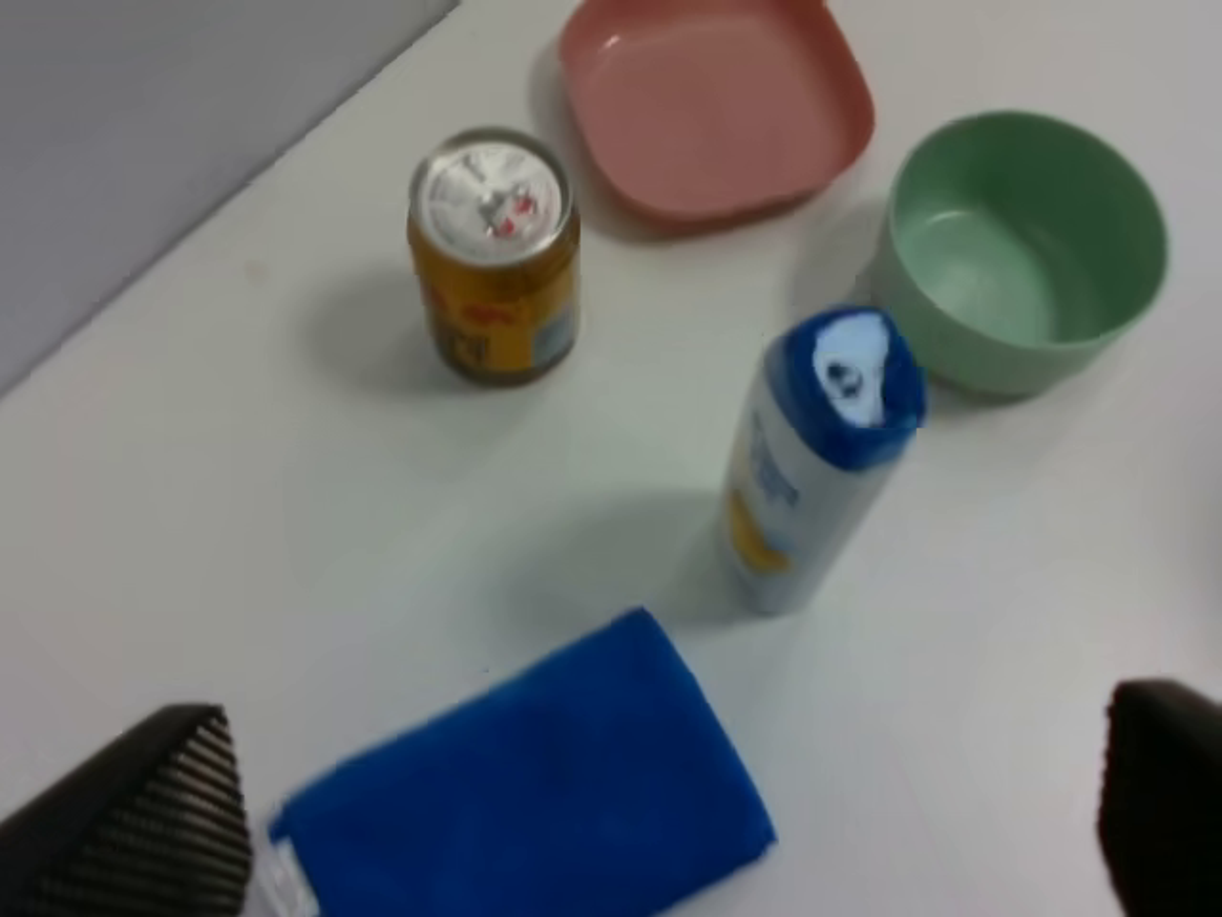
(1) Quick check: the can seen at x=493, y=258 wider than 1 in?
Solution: Yes
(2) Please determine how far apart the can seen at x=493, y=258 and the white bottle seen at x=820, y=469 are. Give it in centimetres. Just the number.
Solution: 14.7
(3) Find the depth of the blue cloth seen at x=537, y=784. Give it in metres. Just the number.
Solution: 0.385
